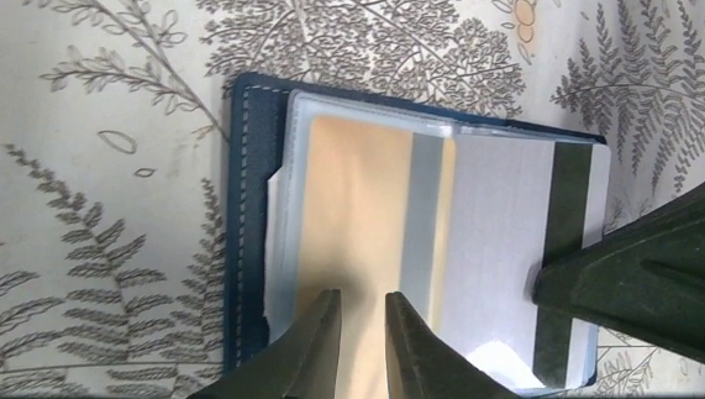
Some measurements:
> depth of the point at column 648, row 367
Round it.
25 cm.
> how far away is the point at column 603, row 318 from the camera in this shot
Round it.
17 cm, roughly.
> What depth would a depth sensor at the camera report for the point at column 600, row 87? Round it.
Estimated at 23 cm.
> Measure how much further back the point at column 616, row 197 is relative to the point at column 103, row 325. Round it.
Around 11 cm, I think.
> Say the depth of the point at column 467, row 126. Round it.
Close to 18 cm.
> How far away from the viewer does the point at column 145, row 79 sit? Round it.
Around 13 cm.
